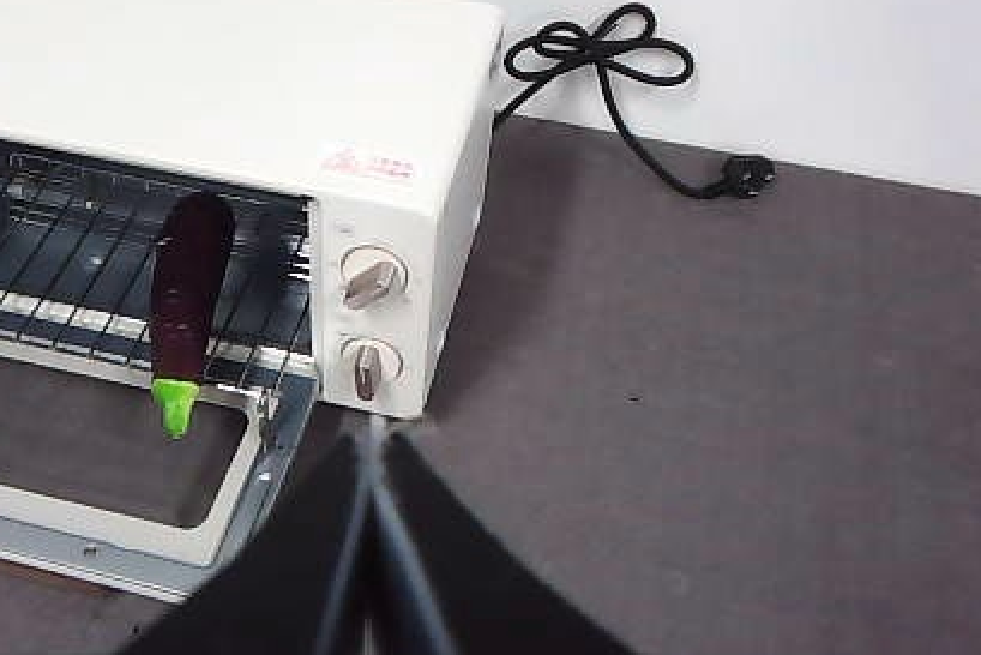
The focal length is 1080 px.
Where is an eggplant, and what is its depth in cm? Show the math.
Position in the image: (188, 289)
Opposite edges: (150, 305), (213, 320)
Size in the image = √((213 - 150)² + (320 - 305)²) = 65 px
Physical size ≈ 3.7 cm
Depth = focal length × physical size / size in the image = 1080 × 3.7 / 65 = 61.5 cm
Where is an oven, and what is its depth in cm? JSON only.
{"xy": [188, 37], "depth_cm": 65.8}
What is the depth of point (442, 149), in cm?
58.6
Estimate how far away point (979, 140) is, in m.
0.869
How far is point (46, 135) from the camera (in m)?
0.584
